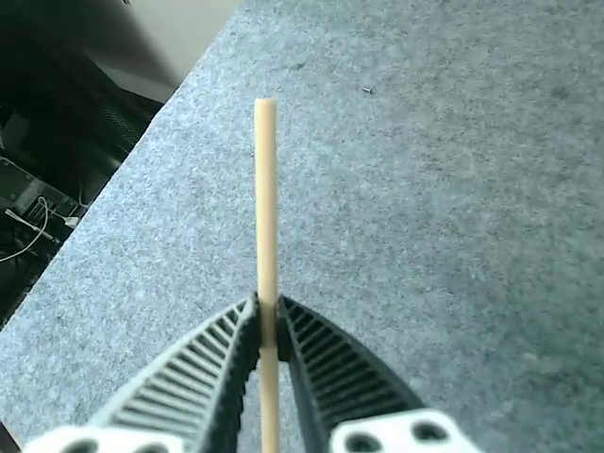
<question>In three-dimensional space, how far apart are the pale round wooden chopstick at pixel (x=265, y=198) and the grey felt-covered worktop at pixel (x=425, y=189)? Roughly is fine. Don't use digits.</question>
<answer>seven inches</answer>
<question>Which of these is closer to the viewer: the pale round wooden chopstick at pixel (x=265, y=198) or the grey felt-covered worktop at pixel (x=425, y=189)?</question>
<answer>the pale round wooden chopstick</answer>
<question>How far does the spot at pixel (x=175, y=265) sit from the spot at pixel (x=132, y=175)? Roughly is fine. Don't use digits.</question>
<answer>four inches</answer>
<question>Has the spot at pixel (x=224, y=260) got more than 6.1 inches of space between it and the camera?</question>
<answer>yes</answer>
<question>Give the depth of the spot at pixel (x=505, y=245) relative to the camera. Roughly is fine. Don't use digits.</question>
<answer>nine inches</answer>
